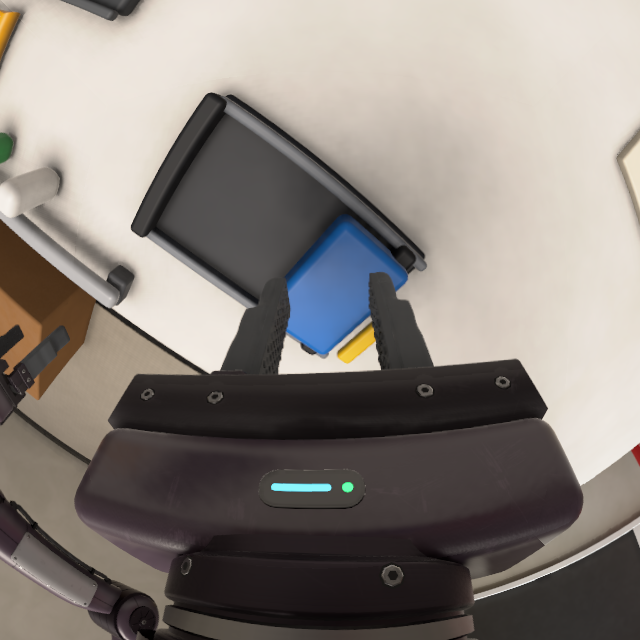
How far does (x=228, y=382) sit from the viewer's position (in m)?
0.08

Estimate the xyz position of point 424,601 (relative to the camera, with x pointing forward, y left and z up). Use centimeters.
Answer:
(3.0, -1.4, -3.9)

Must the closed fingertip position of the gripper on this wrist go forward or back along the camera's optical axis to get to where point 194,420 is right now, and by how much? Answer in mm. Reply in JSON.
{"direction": "back", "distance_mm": 96}

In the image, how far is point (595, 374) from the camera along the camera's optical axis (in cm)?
29.5

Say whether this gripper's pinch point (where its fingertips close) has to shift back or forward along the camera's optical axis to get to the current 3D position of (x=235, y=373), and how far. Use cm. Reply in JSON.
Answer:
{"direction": "back", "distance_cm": 6.9}

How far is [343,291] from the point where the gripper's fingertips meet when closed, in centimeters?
4.3

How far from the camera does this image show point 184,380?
7.9 cm

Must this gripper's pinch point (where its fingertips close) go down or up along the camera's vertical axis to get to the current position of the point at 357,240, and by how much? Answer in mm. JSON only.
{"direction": "up", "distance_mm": 33}

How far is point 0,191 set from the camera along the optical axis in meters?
0.13

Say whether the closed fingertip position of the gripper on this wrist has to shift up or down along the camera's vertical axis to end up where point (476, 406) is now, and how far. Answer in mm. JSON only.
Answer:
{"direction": "down", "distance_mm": 34}

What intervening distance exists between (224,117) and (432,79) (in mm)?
137

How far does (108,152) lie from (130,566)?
3042mm

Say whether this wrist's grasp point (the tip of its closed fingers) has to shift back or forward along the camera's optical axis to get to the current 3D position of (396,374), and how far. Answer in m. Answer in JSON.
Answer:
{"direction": "back", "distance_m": 0.088}

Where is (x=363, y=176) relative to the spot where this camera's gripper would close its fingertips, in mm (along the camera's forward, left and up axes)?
(32, -25, 81)

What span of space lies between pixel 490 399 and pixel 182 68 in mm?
245

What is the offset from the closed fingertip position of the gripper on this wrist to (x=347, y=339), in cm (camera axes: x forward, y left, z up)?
(10.7, -1.9, -3.1)

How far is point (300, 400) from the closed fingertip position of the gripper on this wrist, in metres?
0.10

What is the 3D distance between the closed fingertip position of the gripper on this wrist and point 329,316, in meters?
0.05

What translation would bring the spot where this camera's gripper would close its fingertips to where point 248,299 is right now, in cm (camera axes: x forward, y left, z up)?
(6.8, 5.8, 0.1)

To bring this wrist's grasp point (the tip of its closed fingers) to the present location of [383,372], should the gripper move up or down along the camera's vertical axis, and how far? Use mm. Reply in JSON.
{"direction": "down", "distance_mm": 28}
